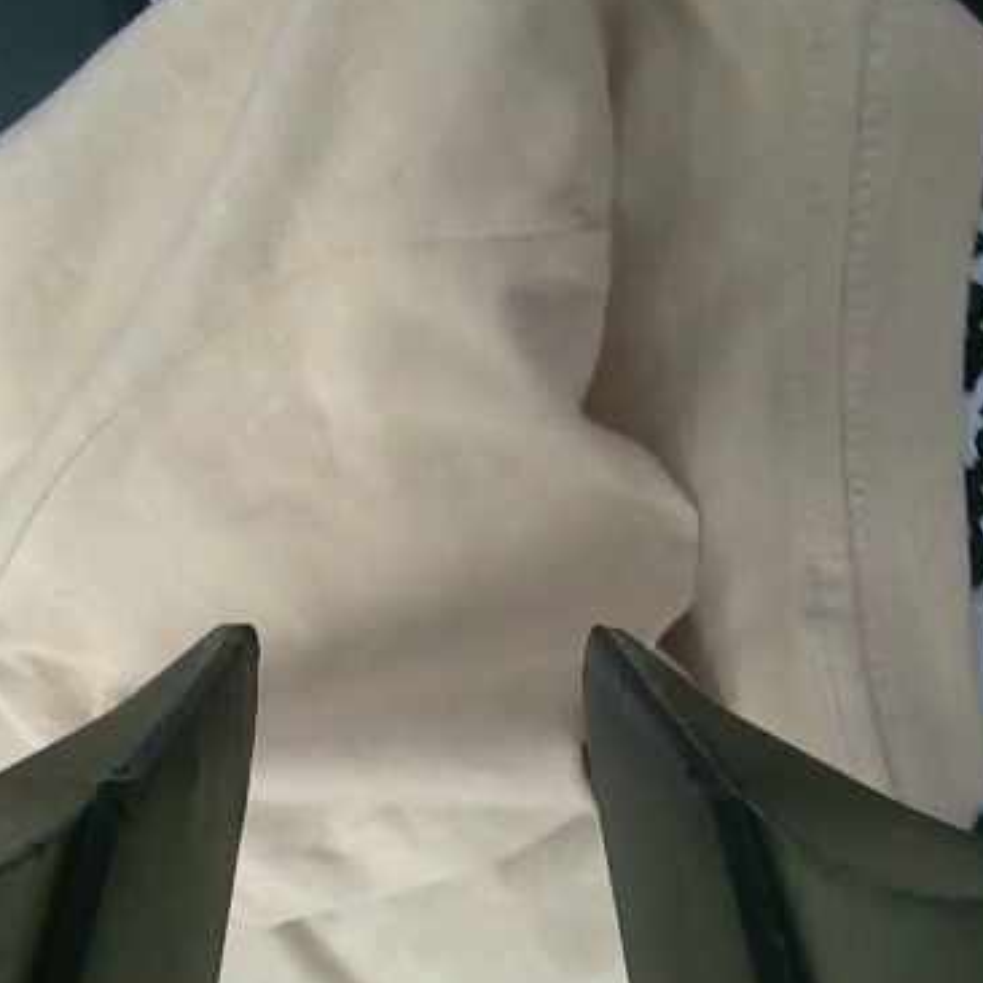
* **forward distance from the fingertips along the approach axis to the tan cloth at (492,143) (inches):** 2.4
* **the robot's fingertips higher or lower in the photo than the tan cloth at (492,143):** lower
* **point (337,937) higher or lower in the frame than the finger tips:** lower
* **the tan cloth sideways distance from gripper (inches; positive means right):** +0.4
